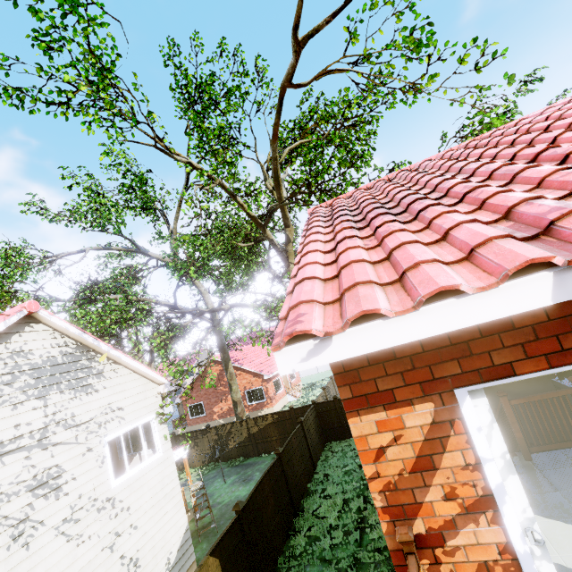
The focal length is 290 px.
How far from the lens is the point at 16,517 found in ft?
20.5

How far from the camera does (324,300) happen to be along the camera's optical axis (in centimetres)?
275

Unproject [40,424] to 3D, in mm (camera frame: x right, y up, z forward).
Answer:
(-6166, -3493, 7188)

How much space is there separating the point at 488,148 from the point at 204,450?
2215 cm

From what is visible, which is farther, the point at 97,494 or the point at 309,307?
the point at 97,494

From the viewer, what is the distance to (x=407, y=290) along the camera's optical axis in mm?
2303

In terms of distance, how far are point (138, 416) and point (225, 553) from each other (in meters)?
4.88

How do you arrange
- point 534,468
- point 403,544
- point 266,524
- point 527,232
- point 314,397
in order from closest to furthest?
point 527,232, point 403,544, point 534,468, point 266,524, point 314,397

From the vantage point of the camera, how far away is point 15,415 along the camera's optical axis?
6.81m

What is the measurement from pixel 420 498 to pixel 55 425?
8927mm

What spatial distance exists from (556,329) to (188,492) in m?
19.6

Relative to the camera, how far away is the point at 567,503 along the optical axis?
3.60 m

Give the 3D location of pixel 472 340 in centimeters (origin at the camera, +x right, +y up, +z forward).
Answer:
(165, -49, 253)

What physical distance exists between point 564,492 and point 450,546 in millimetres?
2637

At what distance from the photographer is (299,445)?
13.6 metres

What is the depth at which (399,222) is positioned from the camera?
3.80 meters

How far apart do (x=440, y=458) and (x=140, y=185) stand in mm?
22403

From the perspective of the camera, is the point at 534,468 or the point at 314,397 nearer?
the point at 534,468

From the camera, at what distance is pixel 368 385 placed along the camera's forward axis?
9.11ft

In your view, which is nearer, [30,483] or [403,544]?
[403,544]

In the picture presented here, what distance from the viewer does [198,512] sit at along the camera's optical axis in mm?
12406

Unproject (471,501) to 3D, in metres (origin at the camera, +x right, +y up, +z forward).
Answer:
(1.59, -1.85, 2.45)

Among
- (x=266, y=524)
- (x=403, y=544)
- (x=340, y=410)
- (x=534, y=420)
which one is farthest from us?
(x=340, y=410)
